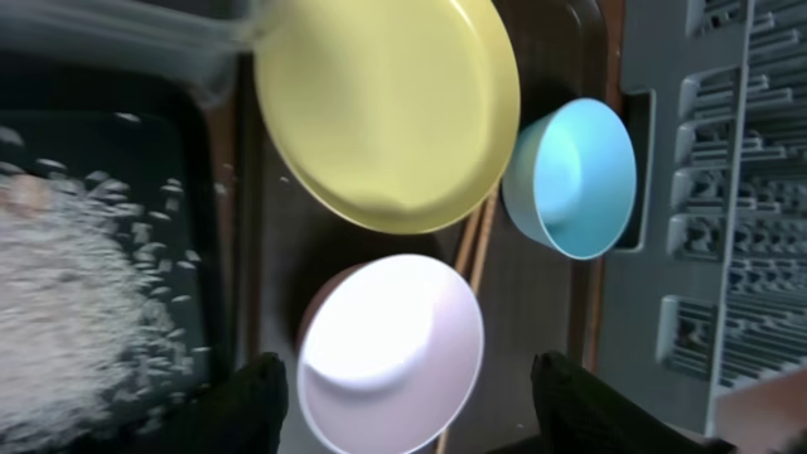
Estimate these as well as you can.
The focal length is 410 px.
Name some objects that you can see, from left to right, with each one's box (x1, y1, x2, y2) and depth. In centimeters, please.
clear plastic container: [0, 0, 265, 105]; 13.9 cm
black tray: [0, 54, 232, 428]; 20.3 cm
yellow plate: [256, 0, 520, 233]; 27.2 cm
white bowl: [298, 255, 484, 454]; 27.9 cm
wooden chopsticks: [435, 184, 499, 454]; 31.2 cm
light blue cup: [503, 98, 637, 260]; 35.6 cm
gray plastic dish rack: [598, 0, 807, 435]; 32.2 cm

